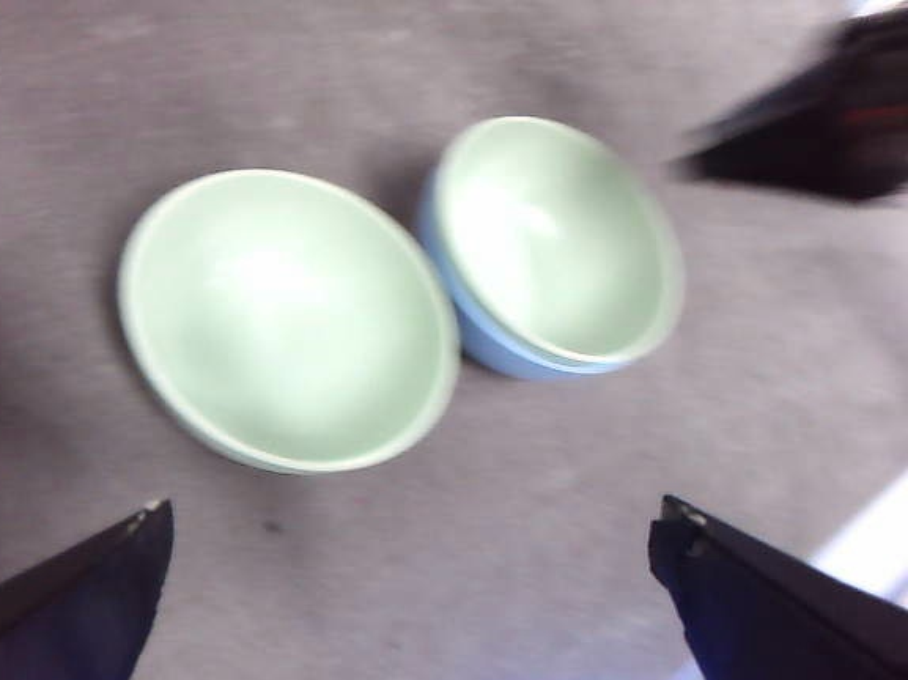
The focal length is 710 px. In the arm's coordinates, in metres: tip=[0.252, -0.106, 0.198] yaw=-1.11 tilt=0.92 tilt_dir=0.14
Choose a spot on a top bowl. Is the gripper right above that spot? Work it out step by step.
Top bowl: at (287, 318)
Spot straight below the gripper: (228, 672)
Gap right in the picture ≈ 0.007 m
Gap up in the picture ≈ 0.160 m
Picture right, in the arm's axes = (cos(yaw), sin(yaw)) = (cos(-1.11), sin(-1.11)) = (0.445, -0.896)
Picture up, in the arm's axes = (-sin(yaw), cos(yaw)) = (0.896, 0.445)
Move = gap right × picture right + gap up × picture up = 0.007 × (0.445, -0.896) + 0.160 × (0.896, 0.445) = (0.146, 0.065) m
New position = tip + move = (0.252, -0.106) + (0.146, 0.065) = (0.398, -0.041) m
Distance to move = √(0.146² + 0.065²) = 0.160 m
Lined up (within 0.02 m)? 0.160 ≥ 0.02, so no
